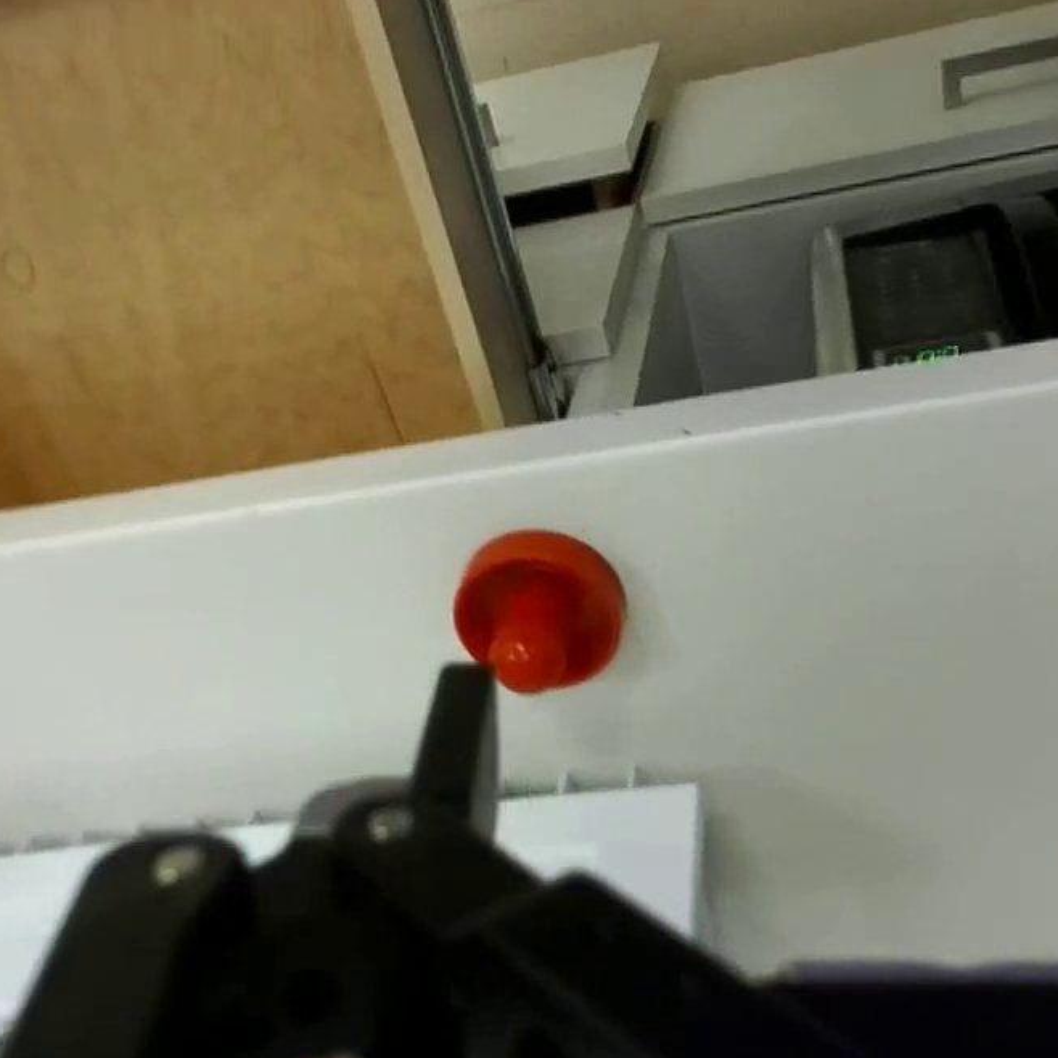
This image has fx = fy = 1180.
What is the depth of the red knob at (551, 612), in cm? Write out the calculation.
Actual size ≈ 7.5 cm
Edge pixels: (454, 612), (623, 612)
Apparent size = 623 - 454 = 169 px
Distance from the camera = focal length × actual size / apparent size = 1180 × 7.5 / 169 = 52.4 cm
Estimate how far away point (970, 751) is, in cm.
56.1
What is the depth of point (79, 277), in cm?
64.9
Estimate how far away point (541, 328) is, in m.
0.72
